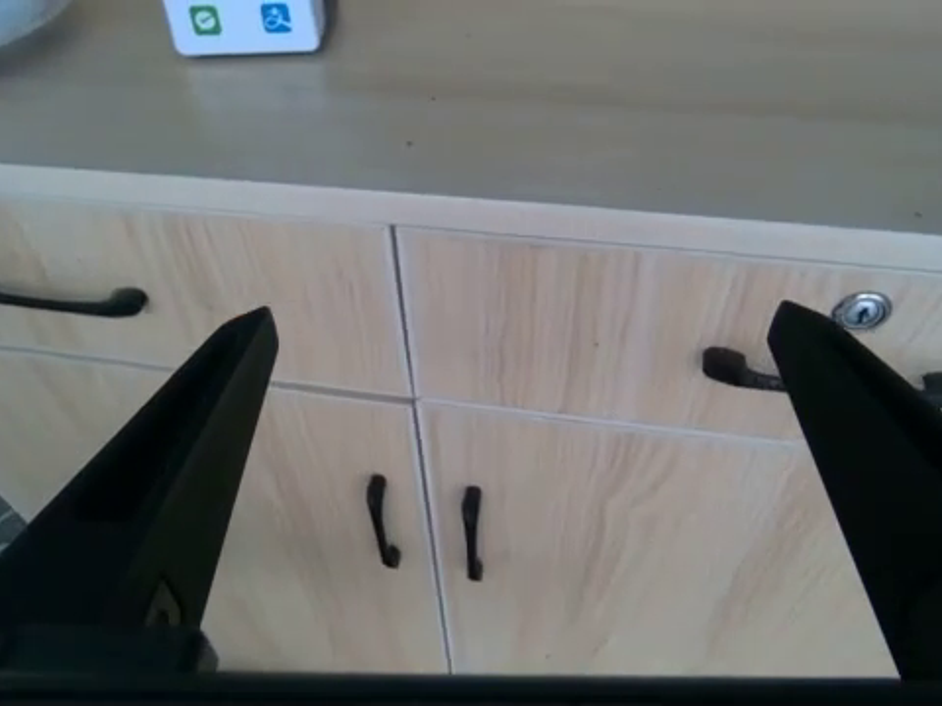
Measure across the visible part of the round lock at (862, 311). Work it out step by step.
Actual span ≈ 2.6 cm
Opposite edges: (833, 311), (889, 311)
Apparent span = 889 - 833 = 56 px
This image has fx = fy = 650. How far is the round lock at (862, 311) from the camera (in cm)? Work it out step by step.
Distance from the camera = focal length · actual span / apparent span = 650 · 2.6 / 56 = 30.2 cm
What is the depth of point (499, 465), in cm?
42.1
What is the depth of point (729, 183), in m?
0.31
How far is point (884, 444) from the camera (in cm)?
9.0
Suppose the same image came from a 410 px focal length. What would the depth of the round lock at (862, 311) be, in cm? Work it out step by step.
Distance from the camera = focal length · actual span / apparent span = 410 · 2.6 / 56 = 19.0 cm
